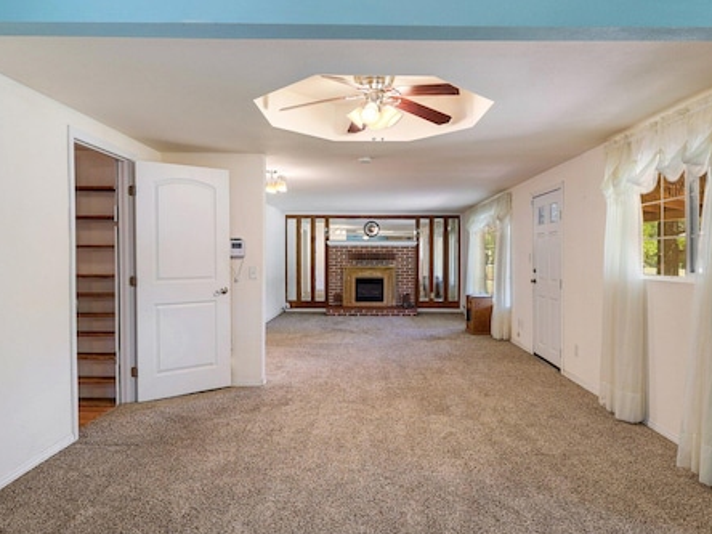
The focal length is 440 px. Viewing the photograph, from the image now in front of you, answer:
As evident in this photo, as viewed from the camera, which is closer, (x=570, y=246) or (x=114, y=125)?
(x=114, y=125)

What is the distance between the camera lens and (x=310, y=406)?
3.62 meters

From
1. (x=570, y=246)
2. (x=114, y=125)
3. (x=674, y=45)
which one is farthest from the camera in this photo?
(x=570, y=246)

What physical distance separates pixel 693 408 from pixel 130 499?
2.98m

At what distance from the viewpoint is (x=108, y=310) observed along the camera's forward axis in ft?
13.4

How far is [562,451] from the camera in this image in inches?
108

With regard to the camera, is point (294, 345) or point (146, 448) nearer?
point (146, 448)

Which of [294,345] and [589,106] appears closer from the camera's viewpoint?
[589,106]

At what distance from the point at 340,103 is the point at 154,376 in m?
2.75

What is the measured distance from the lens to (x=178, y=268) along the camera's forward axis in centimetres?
388

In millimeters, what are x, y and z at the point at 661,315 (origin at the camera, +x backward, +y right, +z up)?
(-2888, 2057, -318)

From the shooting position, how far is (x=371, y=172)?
488 centimetres

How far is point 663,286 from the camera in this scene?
113 inches

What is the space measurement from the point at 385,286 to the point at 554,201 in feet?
16.6

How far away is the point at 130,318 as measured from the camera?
3.77 meters

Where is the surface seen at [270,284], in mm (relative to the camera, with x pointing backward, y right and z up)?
(-8135, -1548, -300)

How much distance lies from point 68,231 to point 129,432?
142cm

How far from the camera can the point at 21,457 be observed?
2600mm

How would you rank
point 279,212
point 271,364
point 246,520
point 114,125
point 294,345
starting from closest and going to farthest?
point 246,520
point 114,125
point 271,364
point 294,345
point 279,212

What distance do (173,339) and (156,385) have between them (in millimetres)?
404

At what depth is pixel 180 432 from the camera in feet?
10.4

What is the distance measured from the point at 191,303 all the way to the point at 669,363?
3681 mm

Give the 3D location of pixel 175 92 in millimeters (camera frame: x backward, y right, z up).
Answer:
(-2477, -1009, 988)
